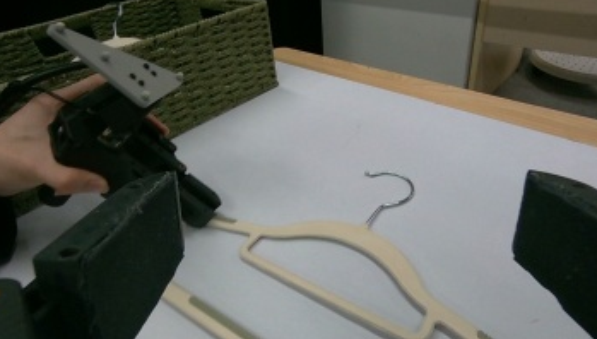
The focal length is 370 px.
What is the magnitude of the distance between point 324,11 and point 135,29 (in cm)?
127.0

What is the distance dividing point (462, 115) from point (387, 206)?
18.0cm

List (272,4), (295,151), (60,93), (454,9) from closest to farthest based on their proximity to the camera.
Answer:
(60,93) < (295,151) < (454,9) < (272,4)

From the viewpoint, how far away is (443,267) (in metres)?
0.26

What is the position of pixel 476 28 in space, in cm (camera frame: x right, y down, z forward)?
(66.8, -52.9, 134.9)

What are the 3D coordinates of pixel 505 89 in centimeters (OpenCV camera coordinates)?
(96.7, -37.1, 167.9)

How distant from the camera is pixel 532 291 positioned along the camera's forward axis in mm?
239

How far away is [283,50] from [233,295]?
53.7 cm

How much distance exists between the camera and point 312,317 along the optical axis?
24.8cm

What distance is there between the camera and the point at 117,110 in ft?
0.90

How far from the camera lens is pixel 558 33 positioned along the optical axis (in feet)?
3.90

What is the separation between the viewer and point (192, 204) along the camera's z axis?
12.53 inches

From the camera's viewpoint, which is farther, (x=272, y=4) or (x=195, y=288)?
(x=272, y=4)

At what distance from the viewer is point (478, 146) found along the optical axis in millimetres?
374

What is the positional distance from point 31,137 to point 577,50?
58.36 inches

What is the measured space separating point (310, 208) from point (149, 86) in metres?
0.16

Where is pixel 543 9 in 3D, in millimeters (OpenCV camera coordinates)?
(815, -533, 1183)

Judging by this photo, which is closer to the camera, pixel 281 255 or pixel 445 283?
pixel 445 283

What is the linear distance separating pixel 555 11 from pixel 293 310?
4.548 ft

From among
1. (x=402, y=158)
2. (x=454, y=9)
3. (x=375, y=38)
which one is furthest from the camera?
(x=375, y=38)

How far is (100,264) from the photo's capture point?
2.48 inches

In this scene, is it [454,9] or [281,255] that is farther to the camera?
[454,9]

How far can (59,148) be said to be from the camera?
26.9 centimetres
